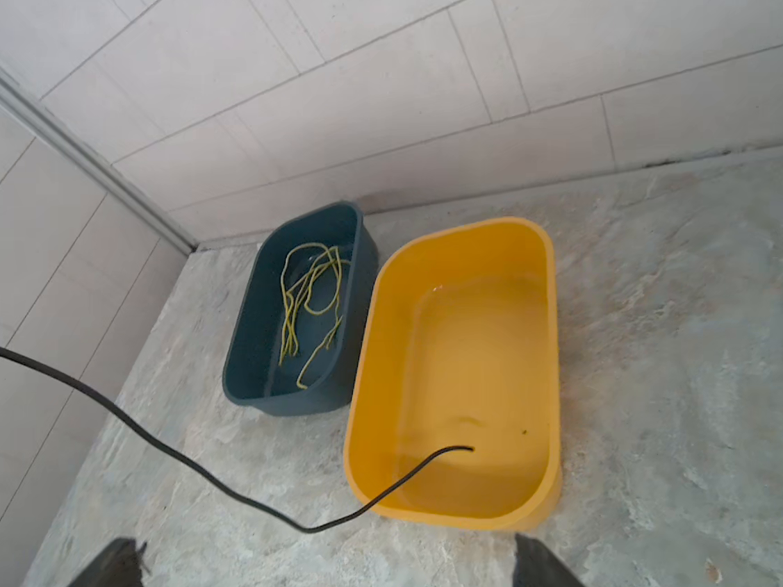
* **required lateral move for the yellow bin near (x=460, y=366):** Right
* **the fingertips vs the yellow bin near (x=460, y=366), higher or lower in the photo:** Lower
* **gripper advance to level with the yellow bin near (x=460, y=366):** 298 millimetres
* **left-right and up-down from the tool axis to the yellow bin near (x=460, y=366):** Right 132 millimetres and down 161 millimetres
